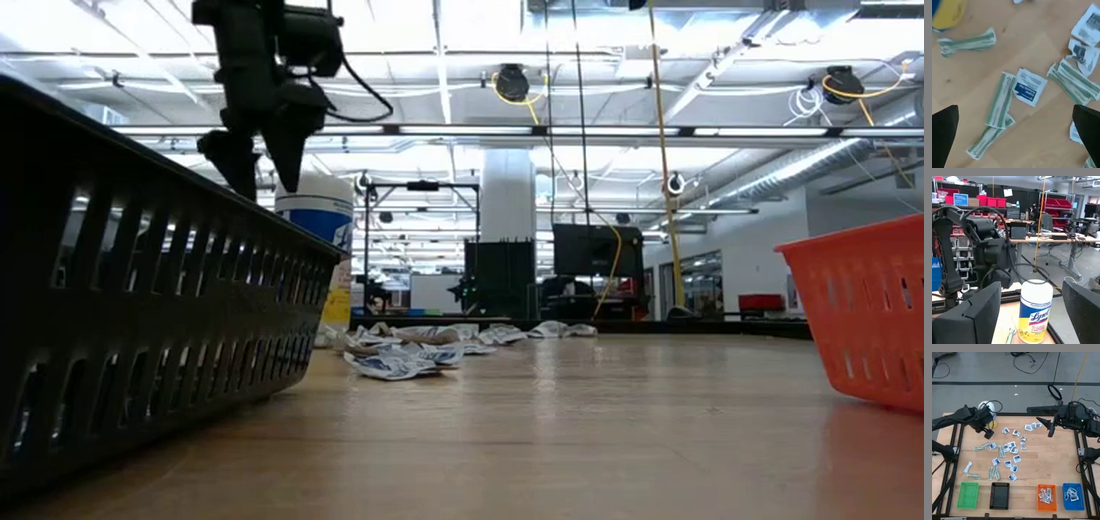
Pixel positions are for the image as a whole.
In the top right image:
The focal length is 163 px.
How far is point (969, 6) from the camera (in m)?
0.231
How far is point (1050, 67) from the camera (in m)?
0.251
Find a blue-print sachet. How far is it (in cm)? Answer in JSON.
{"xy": [1029, 86], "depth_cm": 25.1}
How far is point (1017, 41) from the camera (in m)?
0.243
